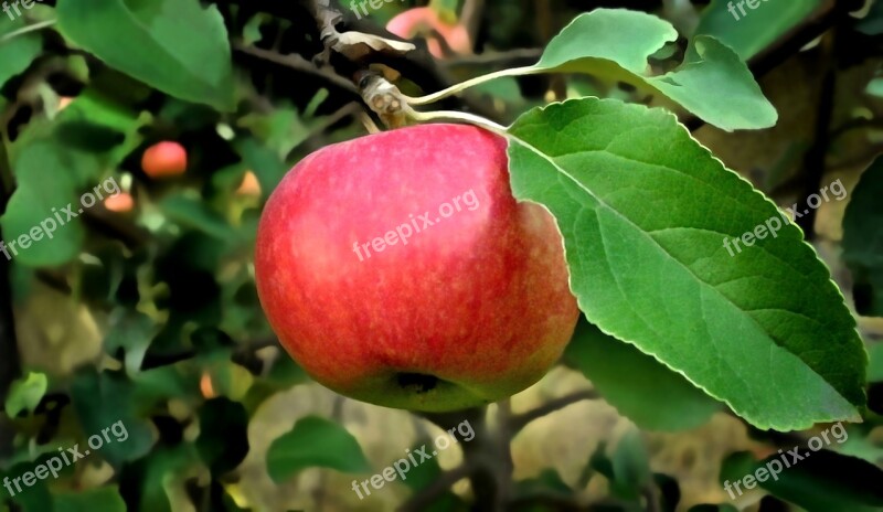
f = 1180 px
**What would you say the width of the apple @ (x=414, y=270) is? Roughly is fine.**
A grasp on the apple @ (x=414, y=270) requires a jaw opening of about 8 cm.

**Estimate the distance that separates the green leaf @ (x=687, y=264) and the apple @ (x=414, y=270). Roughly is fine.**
The green leaf @ (x=687, y=264) and the apple @ (x=414, y=270) sit about 6 cm from each other.

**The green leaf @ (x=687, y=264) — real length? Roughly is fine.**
The actual length of the green leaf @ (x=687, y=264) is close to 10 cm.

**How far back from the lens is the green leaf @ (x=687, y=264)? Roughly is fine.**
The camera sees the green leaf @ (x=687, y=264) at a depth of 26 cm.

